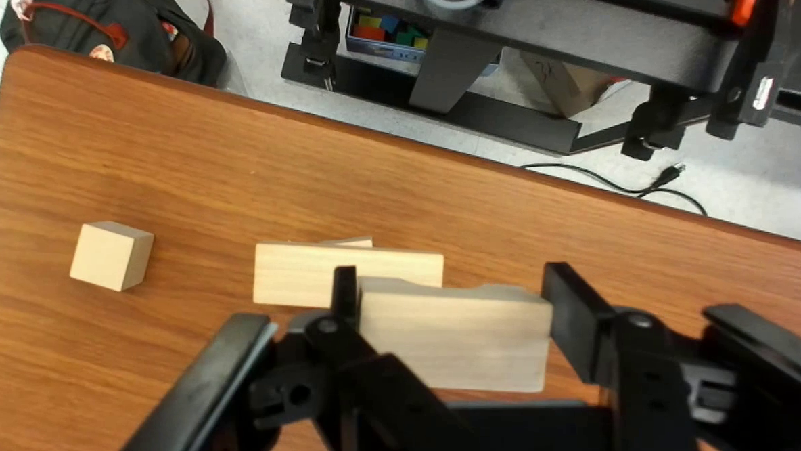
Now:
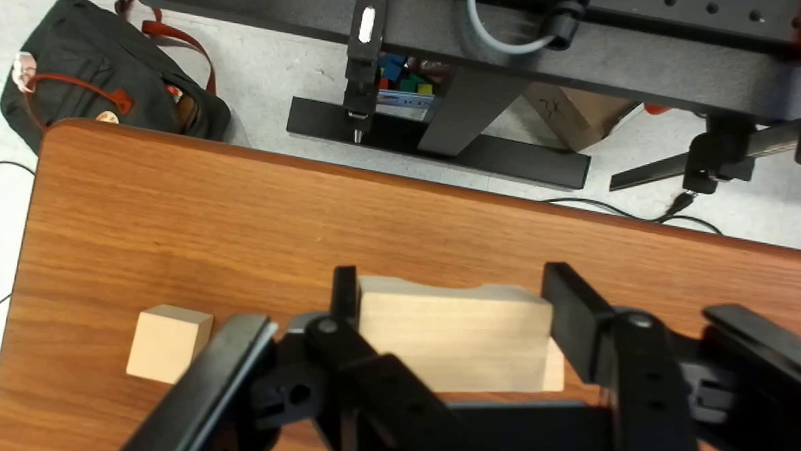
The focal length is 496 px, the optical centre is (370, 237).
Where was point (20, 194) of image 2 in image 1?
hidden
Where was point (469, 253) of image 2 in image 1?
[389, 195]
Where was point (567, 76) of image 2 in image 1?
[505, 36]
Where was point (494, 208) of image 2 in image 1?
[414, 155]
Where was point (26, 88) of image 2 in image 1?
[24, 16]
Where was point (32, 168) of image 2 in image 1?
hidden
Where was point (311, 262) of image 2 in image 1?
[243, 192]
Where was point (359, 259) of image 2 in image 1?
[288, 193]
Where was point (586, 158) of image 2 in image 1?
[577, 125]
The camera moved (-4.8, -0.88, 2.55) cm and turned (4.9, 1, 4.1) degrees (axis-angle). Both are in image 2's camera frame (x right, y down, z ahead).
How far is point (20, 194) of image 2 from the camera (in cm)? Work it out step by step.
Match in image 1: hidden, so can't triangulate
Depth ≈ 100.5 cm
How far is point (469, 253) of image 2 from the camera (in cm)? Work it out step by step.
Match in image 1: (389, 195)
Lens distortion: small
With the camera's turn undone = (389, 195) rotated by (-4.9, -1, -4.1) degrees = (379, 237)
Disparity in x = 379 − 469 = -90 px
Pixels from centre = 379 − 370 = 9 px
Depth = (focal length × move right − pixels from centre × move ahead) ÷ disparity = (496 × (-4.8) − 9 × 2.55) ÷ (-90) = (-2380.8 − 22.95) ÷ (-90) = -2403.75 ÷ (-90) = 26.7 cm
